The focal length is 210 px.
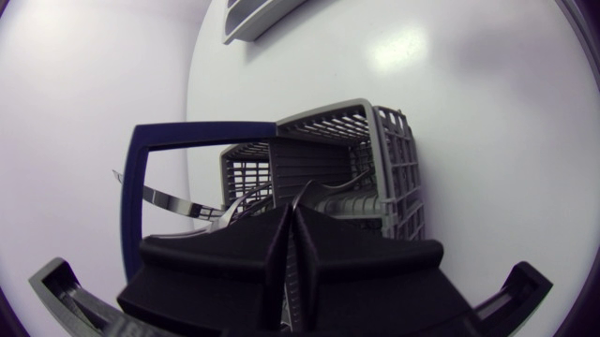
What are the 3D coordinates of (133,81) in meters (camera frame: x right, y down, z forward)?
(-0.520, -0.234, 0.532)

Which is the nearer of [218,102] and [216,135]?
[216,135]

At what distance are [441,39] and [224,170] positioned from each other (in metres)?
0.254

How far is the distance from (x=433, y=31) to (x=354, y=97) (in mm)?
122

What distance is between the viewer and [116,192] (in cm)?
44.2

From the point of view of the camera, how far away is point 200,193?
1.716 ft

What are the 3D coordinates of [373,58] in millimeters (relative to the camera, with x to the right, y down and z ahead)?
(93, -106, 210)

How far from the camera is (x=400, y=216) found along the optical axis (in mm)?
101

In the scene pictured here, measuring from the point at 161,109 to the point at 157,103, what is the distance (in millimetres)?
24

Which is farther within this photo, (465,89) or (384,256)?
(465,89)

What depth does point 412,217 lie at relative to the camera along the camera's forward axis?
0.117 metres

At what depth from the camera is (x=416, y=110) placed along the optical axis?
0.178 metres

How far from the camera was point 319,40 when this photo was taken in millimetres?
264

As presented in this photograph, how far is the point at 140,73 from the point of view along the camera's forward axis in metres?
0.551

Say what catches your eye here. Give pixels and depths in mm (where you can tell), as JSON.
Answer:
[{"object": "fork", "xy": [173, 202], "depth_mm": 144}, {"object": "thin metal cutlery handle", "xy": [305, 192]}, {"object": "basket", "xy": [398, 160], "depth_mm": 107}, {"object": "organizer", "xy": [253, 14], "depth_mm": 284}]

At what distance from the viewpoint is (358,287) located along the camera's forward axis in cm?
3.5

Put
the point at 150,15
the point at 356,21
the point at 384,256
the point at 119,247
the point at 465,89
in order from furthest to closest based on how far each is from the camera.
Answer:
the point at 150,15 > the point at 119,247 > the point at 356,21 > the point at 465,89 > the point at 384,256

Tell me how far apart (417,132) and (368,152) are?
55mm
